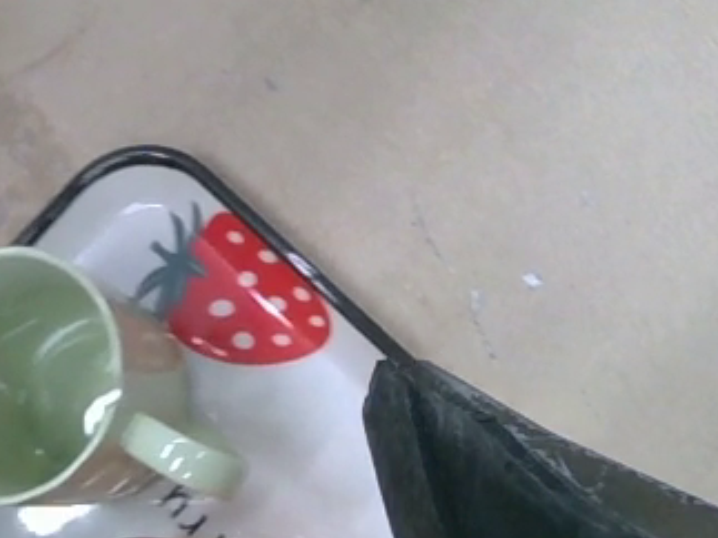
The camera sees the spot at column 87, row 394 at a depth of 39 centimetres.
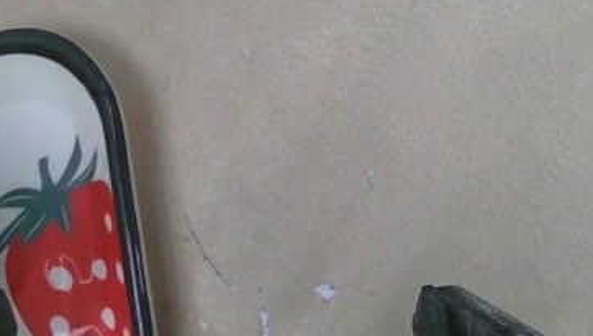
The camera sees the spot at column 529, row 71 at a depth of 21 centimetres.
